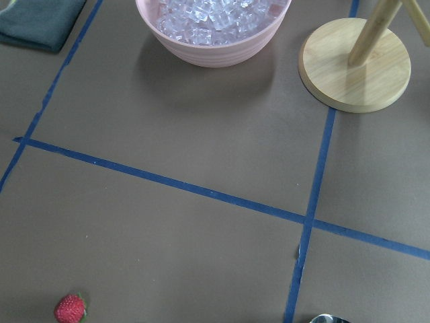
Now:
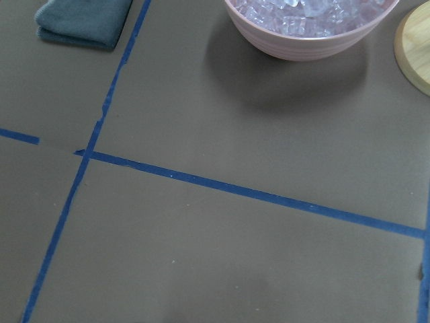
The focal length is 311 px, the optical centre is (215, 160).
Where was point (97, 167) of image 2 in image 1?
[31, 152]
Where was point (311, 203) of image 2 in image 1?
[211, 190]
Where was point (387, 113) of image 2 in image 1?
[285, 115]
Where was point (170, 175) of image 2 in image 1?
[94, 162]
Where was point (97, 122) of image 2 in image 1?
[37, 113]
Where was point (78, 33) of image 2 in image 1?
[28, 36]
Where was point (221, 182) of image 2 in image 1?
[137, 169]
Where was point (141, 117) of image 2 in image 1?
[75, 111]
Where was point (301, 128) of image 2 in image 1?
[211, 126]
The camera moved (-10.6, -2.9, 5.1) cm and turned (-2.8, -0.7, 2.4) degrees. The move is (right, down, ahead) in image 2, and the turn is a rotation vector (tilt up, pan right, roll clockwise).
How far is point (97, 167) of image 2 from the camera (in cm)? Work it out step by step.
In image 1: (31, 152)
Lens distortion: small
Without the rotation = (31, 152) rotated by (2.8, 0.7, -2.4) degrees = (35, 144)
Shift in x = 35 − 97 = -62 px
Pixels from centre = 35 − 215 = -180 px
Depth = (focal length × move right − pixels from centre × move ahead) ÷ shift = (311 × (-10.6) − (-180) × 5.1) ÷ (-62) = (-3296.6 − (-918)) ÷ (-62) = -2378.6 ÷ (-62) = 38.4 cm
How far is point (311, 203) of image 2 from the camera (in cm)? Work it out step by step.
In image 1: (211, 190)
Lens distortion: small
Without the rotation = (211, 190) rotated by (2.8, 0.7, -2.4) degrees = (216, 175)
Shift in x = 216 − 311 = -95 px
Pixels from centre = 216 − 215 = 1 px
Depth = (focal length × move right − pixels from centre × move ahead) ÷ shift = (311 × (-10.6) − 1 × 5.1) ÷ (-95) = (-3296.6 − 5.1) ÷ (-95) = -3301.7 ÷ (-95) = 34.8 cm
